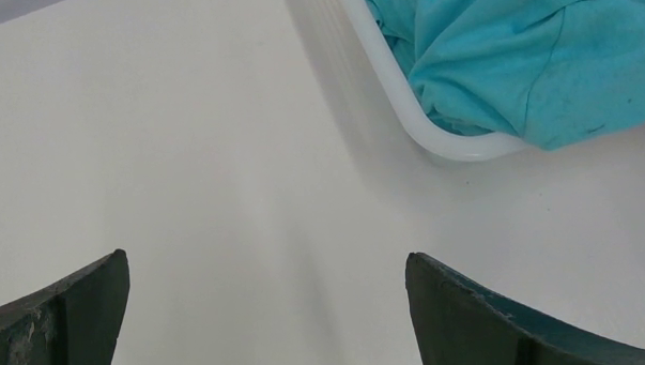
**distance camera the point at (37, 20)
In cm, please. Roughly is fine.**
47 cm.

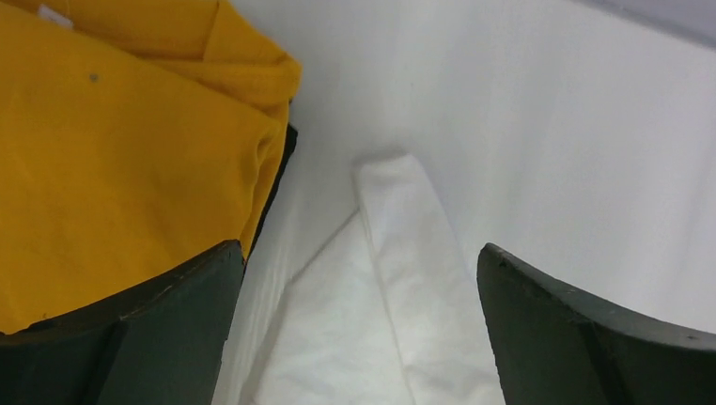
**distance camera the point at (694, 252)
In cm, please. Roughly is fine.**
24 cm.

